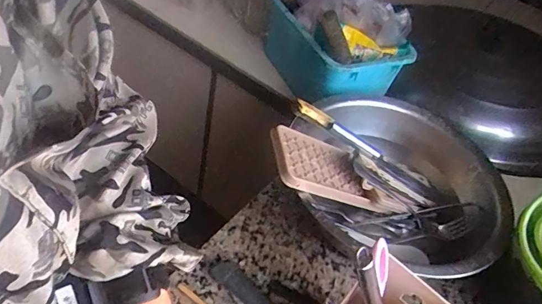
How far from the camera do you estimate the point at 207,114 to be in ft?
3.332

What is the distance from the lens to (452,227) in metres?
0.626

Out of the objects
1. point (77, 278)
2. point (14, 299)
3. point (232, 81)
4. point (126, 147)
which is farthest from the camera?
point (232, 81)

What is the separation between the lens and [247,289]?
0.544 m

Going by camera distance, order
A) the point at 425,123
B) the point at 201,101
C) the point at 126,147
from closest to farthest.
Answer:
1. the point at 126,147
2. the point at 425,123
3. the point at 201,101

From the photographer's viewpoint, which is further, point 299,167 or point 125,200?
point 299,167

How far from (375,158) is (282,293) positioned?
0.242 metres

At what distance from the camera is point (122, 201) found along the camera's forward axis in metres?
0.332

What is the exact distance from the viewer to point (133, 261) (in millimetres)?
308

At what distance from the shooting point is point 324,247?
2.006ft

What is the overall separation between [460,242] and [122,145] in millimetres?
476

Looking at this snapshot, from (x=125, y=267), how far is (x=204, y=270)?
0.252 meters

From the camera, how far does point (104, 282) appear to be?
0.325m

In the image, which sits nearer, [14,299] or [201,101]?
[14,299]

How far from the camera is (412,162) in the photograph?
72.1cm

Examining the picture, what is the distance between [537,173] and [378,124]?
0.365m

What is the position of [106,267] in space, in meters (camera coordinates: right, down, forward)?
(-0.119, 0.084, 0.307)

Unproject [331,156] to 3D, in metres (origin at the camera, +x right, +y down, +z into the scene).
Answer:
(0.089, 0.006, 0.631)

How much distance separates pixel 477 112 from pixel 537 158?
0.164 m

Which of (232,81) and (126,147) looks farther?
(232,81)

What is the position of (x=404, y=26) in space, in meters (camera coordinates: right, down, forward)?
(0.222, -0.209, 0.719)

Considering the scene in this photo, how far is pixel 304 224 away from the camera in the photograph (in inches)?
24.64

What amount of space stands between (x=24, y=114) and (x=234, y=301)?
15.07 inches
